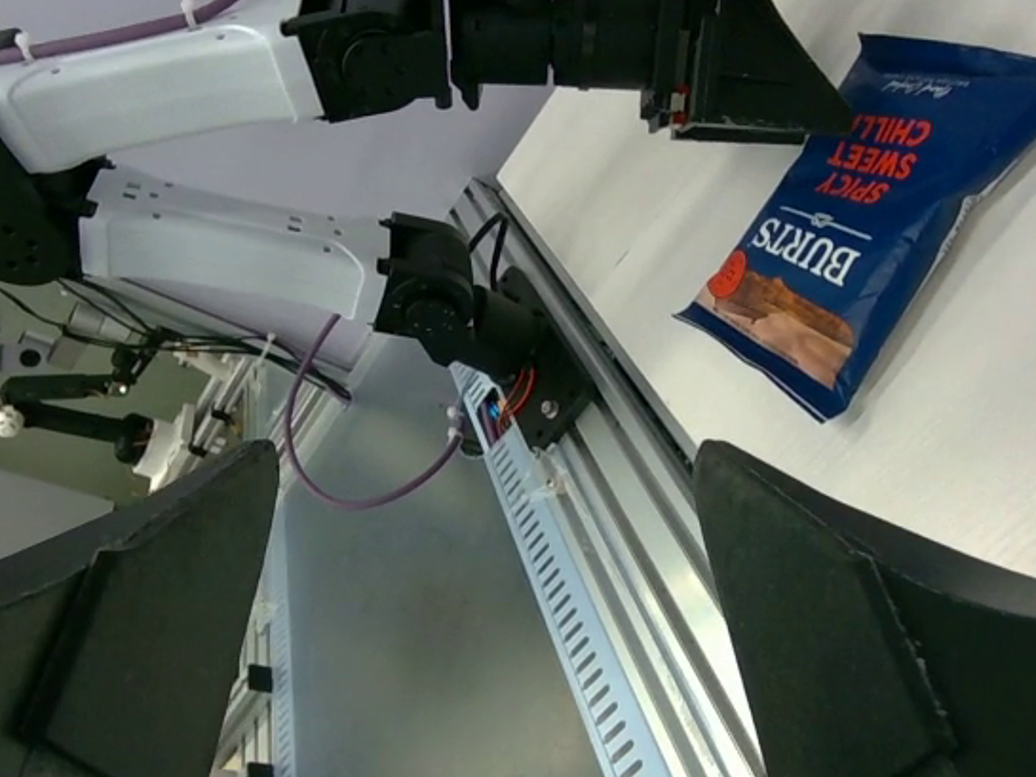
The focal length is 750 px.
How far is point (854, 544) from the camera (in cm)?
8.8
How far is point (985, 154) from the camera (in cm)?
32.9
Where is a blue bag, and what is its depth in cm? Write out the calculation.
Pixel: (867, 211)
Edge pixels: (748, 362), (985, 48)
Size in pixels = √((985 - 748)² + (362 - 48)²) = 393 px
Actual size ≈ 19.0 cm
Depth = focal length × actual size / size in pixels = 750 × 19.0 / 393 = 36.3 cm
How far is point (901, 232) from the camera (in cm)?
34.4
